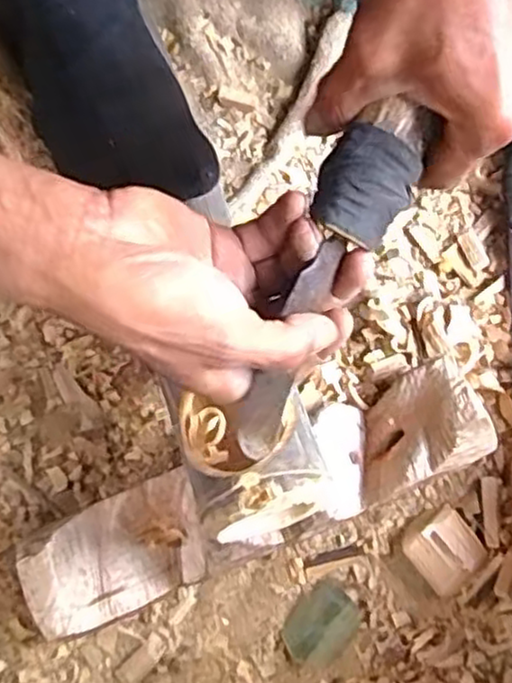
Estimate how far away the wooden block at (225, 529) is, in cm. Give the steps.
Opposite edges: (14, 563), (486, 408)
Real span ≈ 32.6 cm
Span in the image = sqrt((486 - 14)^2 + (563 - 408)^2) = 497 px
Focal length ≈ 710 px
Distance = focal length * real span / span in the image = 710 * 32.6 / 497 = 46.6 cm
